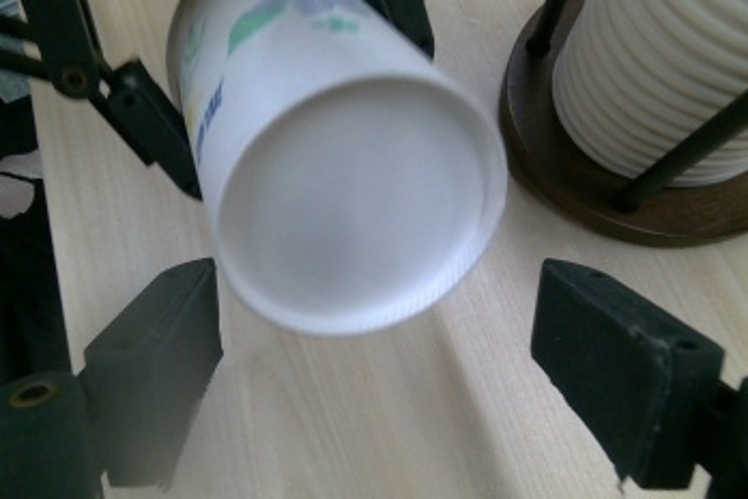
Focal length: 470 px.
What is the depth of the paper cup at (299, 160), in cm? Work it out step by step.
Actual size ≈ 4.9 cm
Edge pixels: (201, 186), (482, 112)
Apparent size = √((482 - 201)² + (186 - 112)²) = 291 px
Distance = focal length × actual size / apparent size = 470 × 4.9 / 291 = 7.9 cm
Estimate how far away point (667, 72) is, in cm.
11.2
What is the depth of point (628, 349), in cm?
7.0
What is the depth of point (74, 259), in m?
0.185
